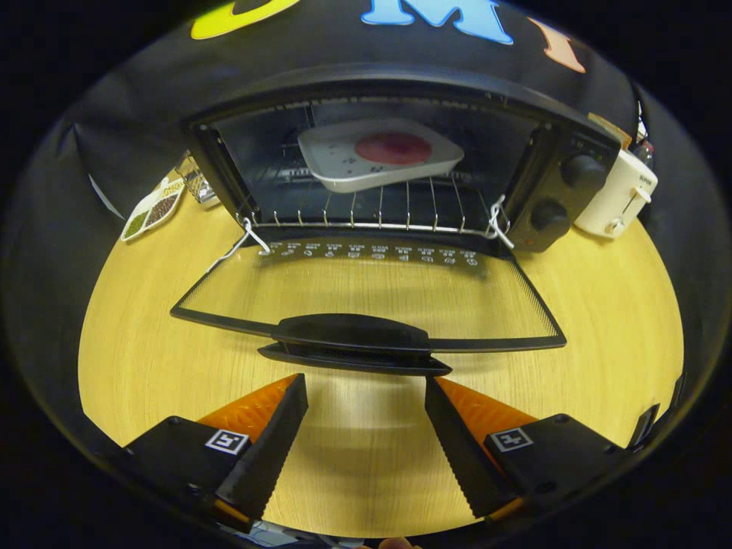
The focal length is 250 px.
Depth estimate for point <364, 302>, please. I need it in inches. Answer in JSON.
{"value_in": 8.3}
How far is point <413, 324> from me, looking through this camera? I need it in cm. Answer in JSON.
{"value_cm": 19.5}
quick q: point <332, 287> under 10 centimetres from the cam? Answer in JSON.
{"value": false}
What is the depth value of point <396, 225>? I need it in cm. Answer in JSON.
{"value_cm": 22.9}
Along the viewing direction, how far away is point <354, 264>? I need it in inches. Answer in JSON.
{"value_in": 9.3}
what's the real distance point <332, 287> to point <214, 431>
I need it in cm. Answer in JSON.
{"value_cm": 17.1}
